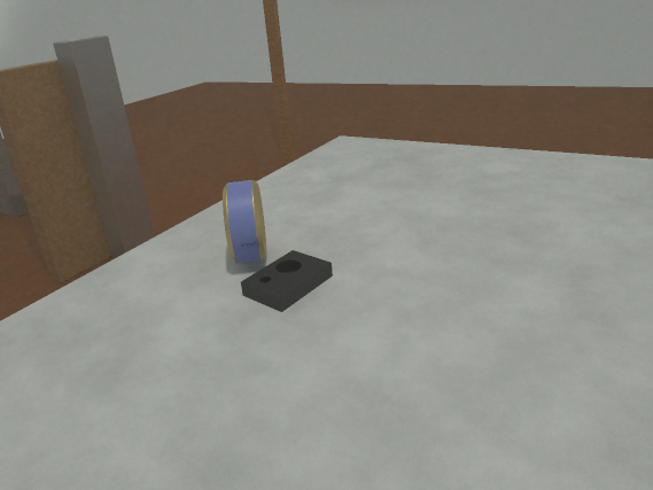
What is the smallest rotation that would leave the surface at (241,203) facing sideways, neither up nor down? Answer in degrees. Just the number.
49
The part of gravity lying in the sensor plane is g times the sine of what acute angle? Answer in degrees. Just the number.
63
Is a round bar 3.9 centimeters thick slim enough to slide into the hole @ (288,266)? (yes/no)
no
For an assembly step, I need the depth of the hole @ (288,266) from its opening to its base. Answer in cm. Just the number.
1.3
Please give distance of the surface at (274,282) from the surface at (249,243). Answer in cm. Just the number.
5.4
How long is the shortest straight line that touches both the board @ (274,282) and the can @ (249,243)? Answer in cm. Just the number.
1.6
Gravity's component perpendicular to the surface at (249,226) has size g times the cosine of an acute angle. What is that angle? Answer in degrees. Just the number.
74
